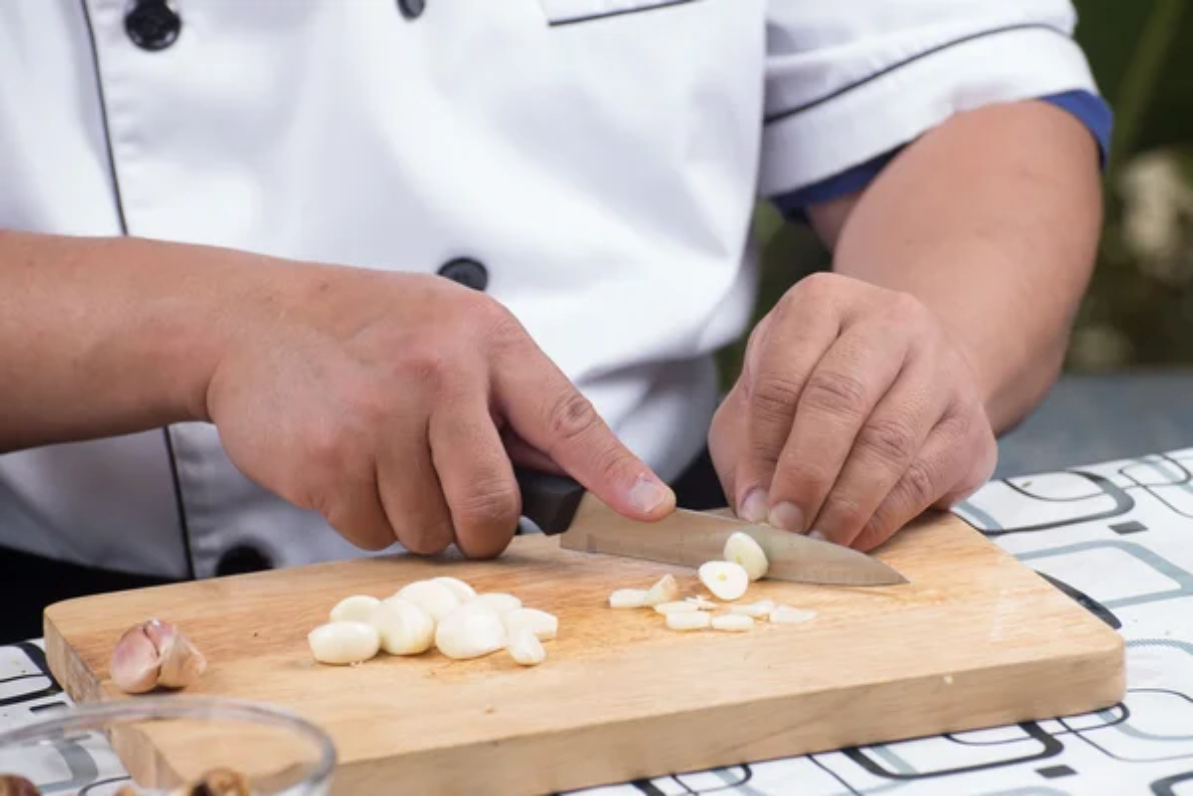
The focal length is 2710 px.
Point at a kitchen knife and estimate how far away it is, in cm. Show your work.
Location: (686, 536)
Edges: (523, 504), (905, 580)
Size in pixels = sqrt((905 - 523)^2 + (580 - 504)^2) = 389 px
Actual size: about 14.6 cm
Distance = focal length * actual size / size in pixels = 2710 * 14.6 / 389 = 101.7 cm
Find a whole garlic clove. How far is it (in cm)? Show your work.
Location: (156, 659)
Edges: (112, 659), (203, 657)
Size in pixels = sqrt((203 - 112)^2 + (659 - 657)^2) = 91 px
Actual size: about 3.1 cm
Distance = focal length * actual size / size in pixels = 2710 * 3.1 / 91 = 92.3 cm
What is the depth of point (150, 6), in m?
1.07
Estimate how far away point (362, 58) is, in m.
1.11
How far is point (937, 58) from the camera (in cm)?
124.6
